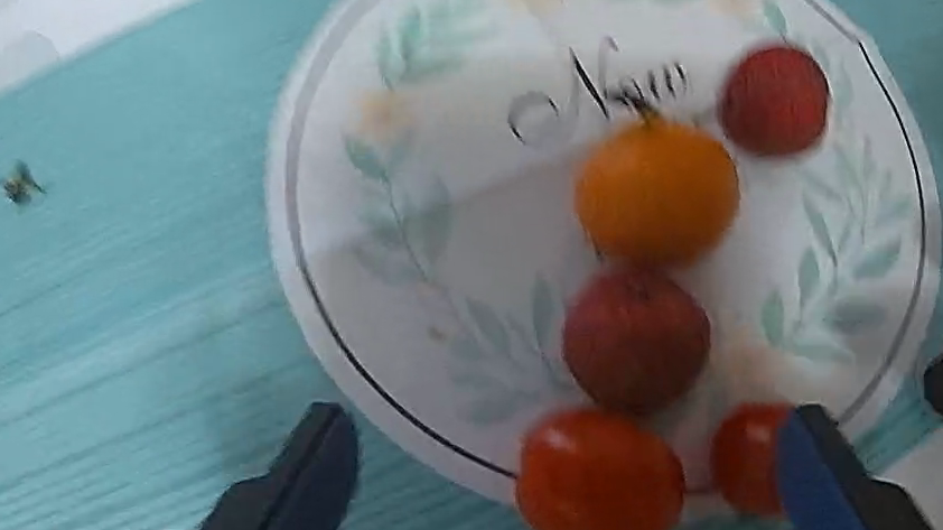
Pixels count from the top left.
If you read the image row by row starting at the top edge, which of the round red tomato @ (599, 482) or the orange fruit @ (655, 191) comes up first?
The orange fruit.
If a laser pointer's dot moved from the white printed circle to the round red tomato @ (599, 482) on a screen displaying this picture, would it travel right or left?
Right.
Reading the picture like a line of English text, which of the white printed circle or the orange fruit @ (655, 191) would you reach first?
The white printed circle.
Should a rope on the orange fruit @ (655, 191) be pulled rightwards to centre it in the frame?
No.
